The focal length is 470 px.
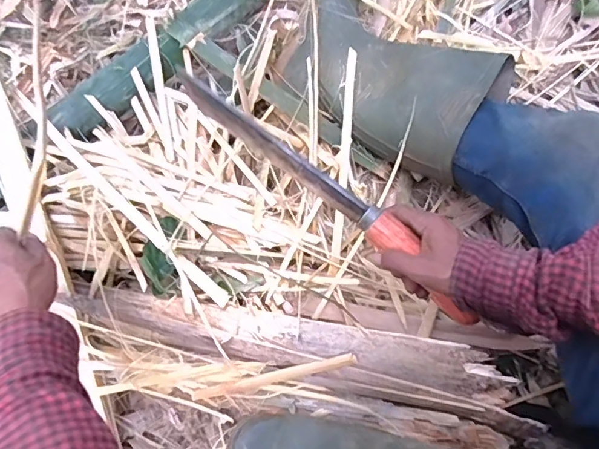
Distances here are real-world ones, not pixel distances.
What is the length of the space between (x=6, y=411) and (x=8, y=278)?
117mm

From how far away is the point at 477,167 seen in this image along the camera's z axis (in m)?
0.496

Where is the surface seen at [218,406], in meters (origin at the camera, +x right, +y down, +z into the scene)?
(-0.091, 0.205, 0.526)

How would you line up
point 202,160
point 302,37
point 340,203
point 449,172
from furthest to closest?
point 302,37
point 202,160
point 449,172
point 340,203

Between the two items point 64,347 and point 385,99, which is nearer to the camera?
point 64,347

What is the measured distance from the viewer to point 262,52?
0.635m

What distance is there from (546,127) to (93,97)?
53.2 centimetres

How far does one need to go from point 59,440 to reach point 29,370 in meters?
0.058

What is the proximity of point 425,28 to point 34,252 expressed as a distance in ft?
2.037

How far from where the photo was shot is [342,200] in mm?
458

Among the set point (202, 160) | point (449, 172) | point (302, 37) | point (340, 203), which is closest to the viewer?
point (340, 203)

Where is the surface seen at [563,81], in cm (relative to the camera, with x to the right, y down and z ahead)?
(39.4, -21.3, 69.6)

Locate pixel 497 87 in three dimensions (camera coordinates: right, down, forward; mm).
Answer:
(221, -154, 523)

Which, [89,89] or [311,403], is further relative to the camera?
[89,89]

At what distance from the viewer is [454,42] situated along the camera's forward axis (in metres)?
0.713

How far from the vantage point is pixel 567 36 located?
72.1 centimetres

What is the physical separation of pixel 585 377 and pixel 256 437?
30.5 centimetres

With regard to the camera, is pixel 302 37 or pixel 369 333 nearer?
pixel 369 333

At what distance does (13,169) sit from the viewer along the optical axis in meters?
0.542

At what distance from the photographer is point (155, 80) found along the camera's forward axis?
61.4 cm

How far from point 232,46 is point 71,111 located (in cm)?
32.1

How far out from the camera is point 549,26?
722 mm

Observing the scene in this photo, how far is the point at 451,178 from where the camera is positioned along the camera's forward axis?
53.3 cm
